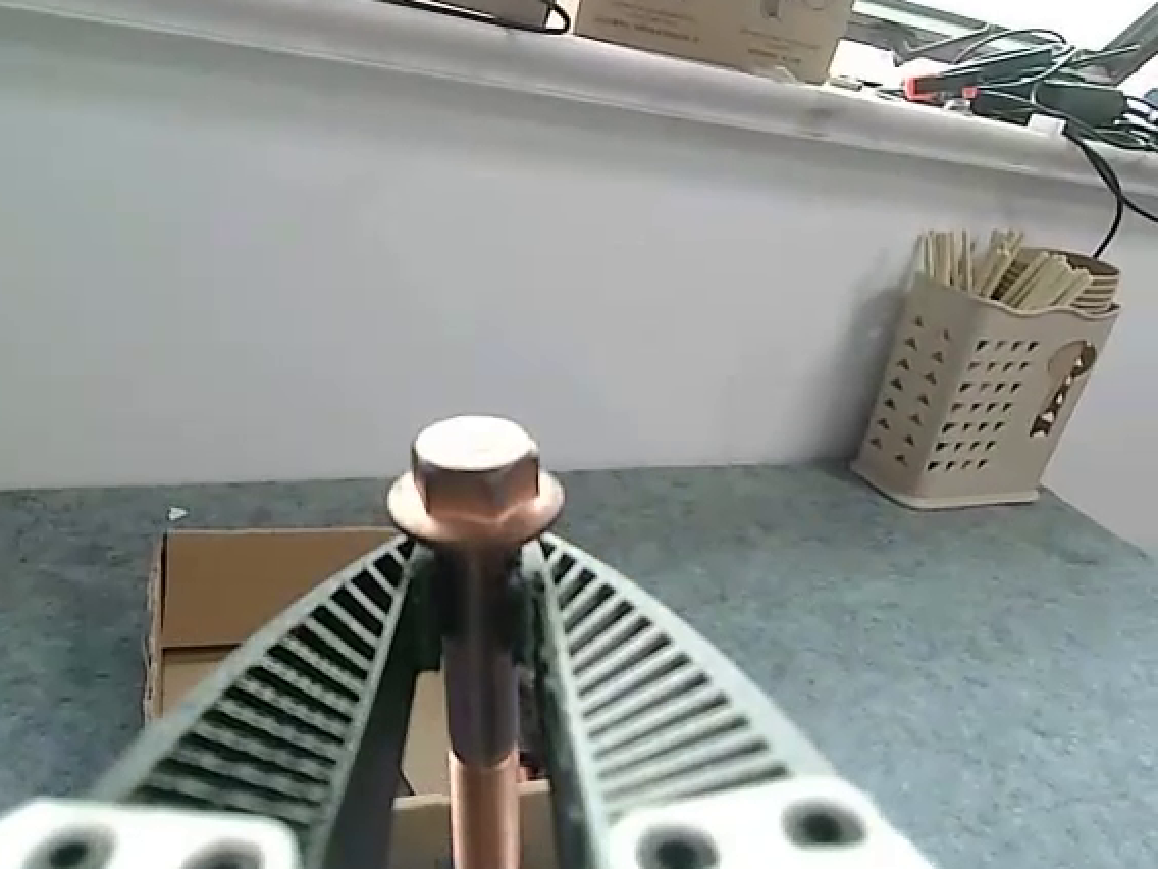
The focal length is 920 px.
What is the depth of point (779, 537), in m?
0.593
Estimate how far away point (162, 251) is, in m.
0.464
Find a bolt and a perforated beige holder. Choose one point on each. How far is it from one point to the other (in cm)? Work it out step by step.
Bolt: pixel (474, 592), depth ≈ 11.7 cm
Perforated beige holder: pixel (975, 392), depth ≈ 65.6 cm
Offset in the image plane ≈ 33.9 cm
Depth offset = 65.6 − 11.7 = 53.9 cm
Distance = √(offset in the image plane² + depth offset²) = √(33.9² + 53.9²) = 63.7 cm
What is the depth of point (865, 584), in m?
0.559
